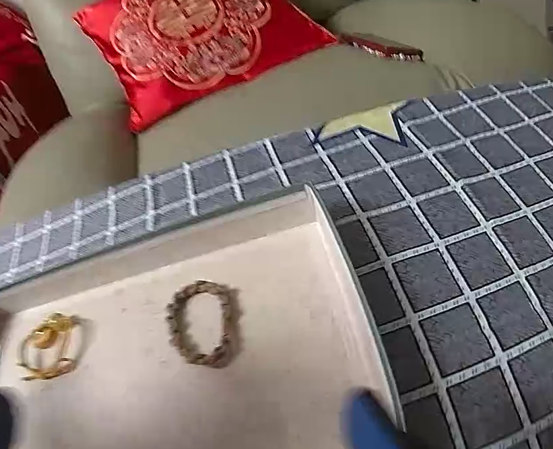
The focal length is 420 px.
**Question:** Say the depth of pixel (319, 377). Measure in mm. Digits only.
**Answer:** 208

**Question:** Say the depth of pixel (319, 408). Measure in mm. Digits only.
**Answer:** 195

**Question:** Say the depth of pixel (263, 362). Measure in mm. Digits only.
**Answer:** 220

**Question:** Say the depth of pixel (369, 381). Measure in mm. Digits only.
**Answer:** 200

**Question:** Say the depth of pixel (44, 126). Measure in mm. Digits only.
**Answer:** 1055

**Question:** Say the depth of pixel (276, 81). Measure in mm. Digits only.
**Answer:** 661

